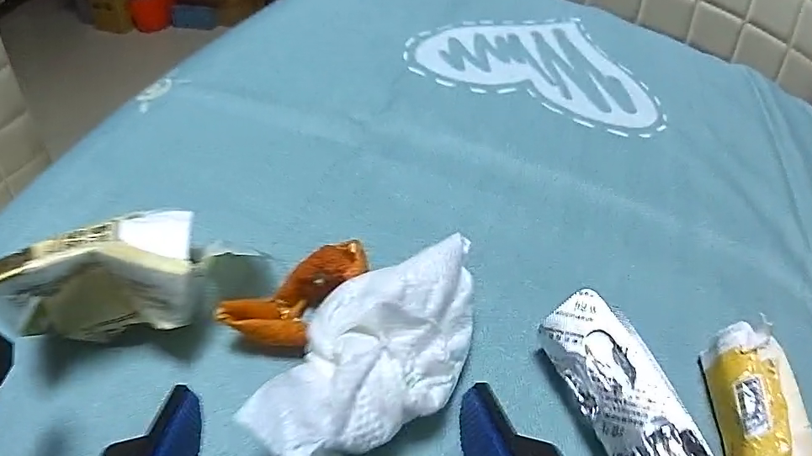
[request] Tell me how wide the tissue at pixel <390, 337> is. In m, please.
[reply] It's about 0.042 meters across.
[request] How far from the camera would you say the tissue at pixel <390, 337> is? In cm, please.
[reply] 14.1 centimeters, roughly.
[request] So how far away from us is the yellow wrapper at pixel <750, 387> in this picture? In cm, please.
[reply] I'd say 12.9 centimeters.
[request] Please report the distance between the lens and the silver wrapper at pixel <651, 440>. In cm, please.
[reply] Close to 12.2 centimeters.
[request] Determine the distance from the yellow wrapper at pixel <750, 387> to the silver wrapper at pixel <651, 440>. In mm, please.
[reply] Straight line: 51 millimeters.
